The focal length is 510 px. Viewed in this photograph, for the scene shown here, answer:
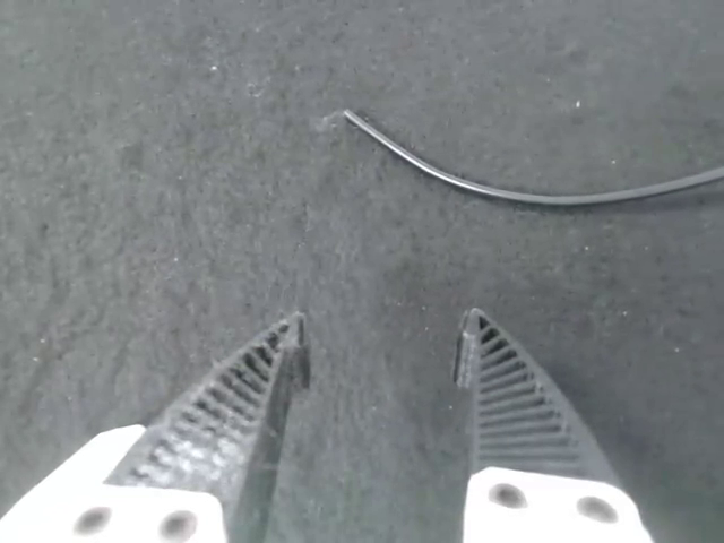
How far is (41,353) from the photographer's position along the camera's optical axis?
0.177 meters

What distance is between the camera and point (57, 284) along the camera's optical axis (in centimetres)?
18.1

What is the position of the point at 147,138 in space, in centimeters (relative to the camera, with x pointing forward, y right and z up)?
(18.6, -7.5, 4.5)

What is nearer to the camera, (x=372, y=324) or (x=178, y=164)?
(x=372, y=324)

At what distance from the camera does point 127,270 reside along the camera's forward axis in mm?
178

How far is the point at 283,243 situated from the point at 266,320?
26 millimetres

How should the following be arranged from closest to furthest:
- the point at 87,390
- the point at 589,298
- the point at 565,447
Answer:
the point at 565,447
the point at 589,298
the point at 87,390

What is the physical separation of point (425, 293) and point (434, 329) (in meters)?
0.011

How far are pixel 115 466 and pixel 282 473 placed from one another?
0.083 metres

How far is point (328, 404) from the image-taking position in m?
0.157

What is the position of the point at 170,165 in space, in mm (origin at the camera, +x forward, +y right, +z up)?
(183, -66, 35)

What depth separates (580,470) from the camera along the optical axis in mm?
86

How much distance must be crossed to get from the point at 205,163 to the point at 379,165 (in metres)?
0.062

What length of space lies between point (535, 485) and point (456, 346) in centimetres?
7.2

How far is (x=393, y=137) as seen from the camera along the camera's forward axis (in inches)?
6.69

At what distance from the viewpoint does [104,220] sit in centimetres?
18.3

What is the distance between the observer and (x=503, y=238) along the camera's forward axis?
0.515 feet

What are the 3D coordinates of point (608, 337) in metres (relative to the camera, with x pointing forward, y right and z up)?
(0.147, 0.072, -0.021)

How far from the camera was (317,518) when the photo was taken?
0.151 m

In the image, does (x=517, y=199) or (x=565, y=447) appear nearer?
(x=565, y=447)

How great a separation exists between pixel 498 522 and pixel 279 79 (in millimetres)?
155

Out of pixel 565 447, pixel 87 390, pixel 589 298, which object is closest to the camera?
pixel 565 447

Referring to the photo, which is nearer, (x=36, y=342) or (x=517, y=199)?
(x=517, y=199)
